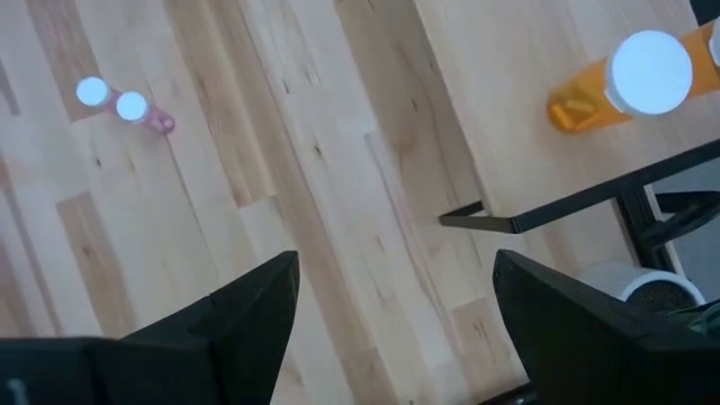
Question: What do the fingertips have to move, sideways, up/down and forward/back, to reach the small bottle at 138,111 (cm)?
Answer: left 21 cm / up 2 cm / forward 24 cm

Question: By how much, and which way, is the white cap at 648,71 off to the side of the gripper (cm)?
Answer: right 14 cm

Question: How much distance separates the camera from the white cap at 648,71 (cm)?
Answer: 19 cm

